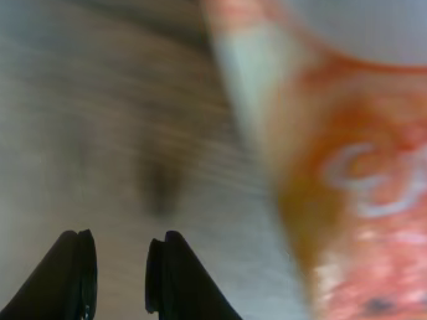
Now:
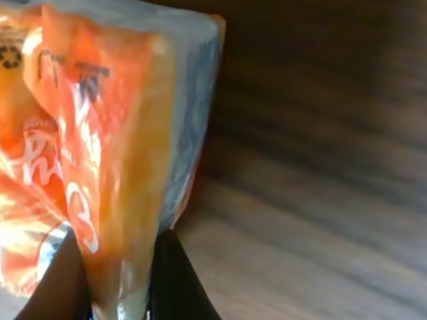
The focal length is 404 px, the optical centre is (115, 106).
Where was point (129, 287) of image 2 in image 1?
moved
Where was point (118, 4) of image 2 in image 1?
out of view
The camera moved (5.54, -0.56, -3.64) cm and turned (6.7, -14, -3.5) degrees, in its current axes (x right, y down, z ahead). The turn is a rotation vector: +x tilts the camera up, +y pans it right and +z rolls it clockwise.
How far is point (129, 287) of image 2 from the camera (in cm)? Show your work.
Same point in image 1: it moved, so can't triangulate
Depth ≈ 6.5 cm
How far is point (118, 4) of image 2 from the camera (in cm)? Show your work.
Same point in image 1: out of view, so can't triangulate
Depth ≈ 7.3 cm
